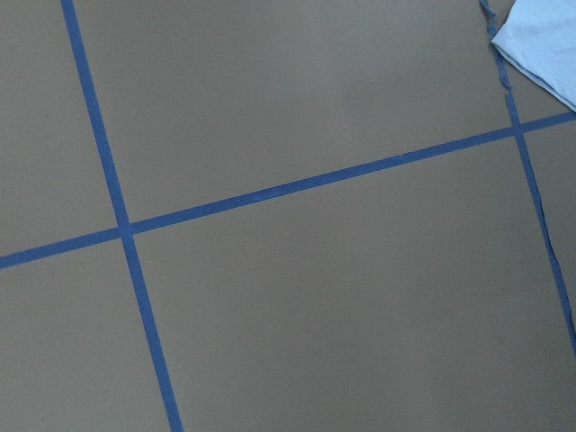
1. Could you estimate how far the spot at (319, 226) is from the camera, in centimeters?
39.5
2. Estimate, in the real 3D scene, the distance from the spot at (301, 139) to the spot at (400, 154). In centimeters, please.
10.0
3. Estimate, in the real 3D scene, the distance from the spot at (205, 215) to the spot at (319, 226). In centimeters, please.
10.6
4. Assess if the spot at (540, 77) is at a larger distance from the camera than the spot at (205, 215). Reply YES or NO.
YES
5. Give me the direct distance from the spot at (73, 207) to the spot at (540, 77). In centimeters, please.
47.9
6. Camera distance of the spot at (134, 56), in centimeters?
37.6
